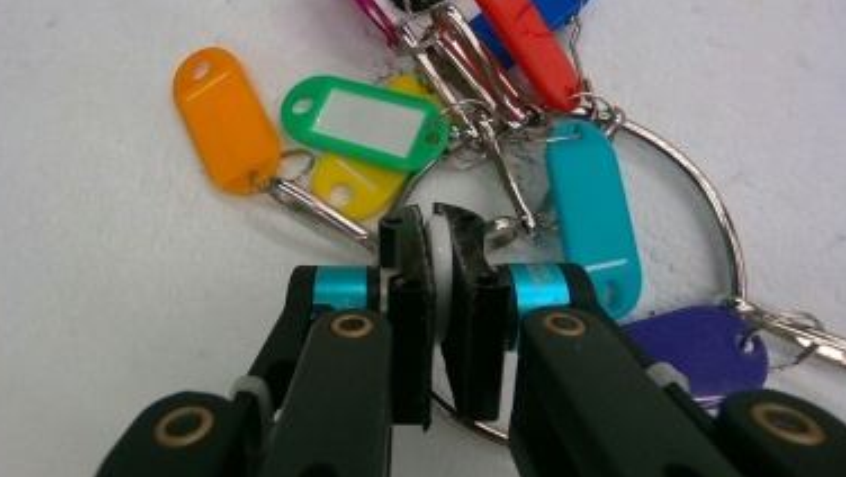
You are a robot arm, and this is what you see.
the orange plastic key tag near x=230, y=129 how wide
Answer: 2.1 cm.
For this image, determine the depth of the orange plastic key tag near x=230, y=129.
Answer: 13.1 cm.
